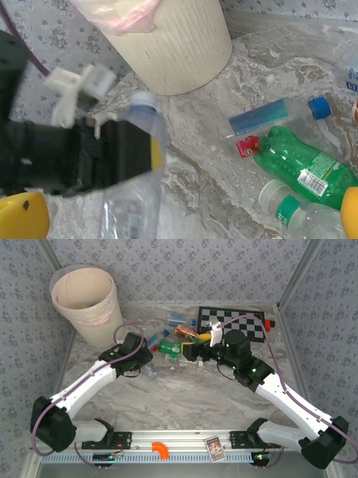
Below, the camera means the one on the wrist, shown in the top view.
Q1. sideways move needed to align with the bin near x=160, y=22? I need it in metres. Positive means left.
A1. +0.050

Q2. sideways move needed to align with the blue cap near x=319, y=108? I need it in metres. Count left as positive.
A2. -0.182

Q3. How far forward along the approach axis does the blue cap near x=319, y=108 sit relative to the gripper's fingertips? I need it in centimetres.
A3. 30.3

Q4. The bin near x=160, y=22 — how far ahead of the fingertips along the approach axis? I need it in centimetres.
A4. 43.1

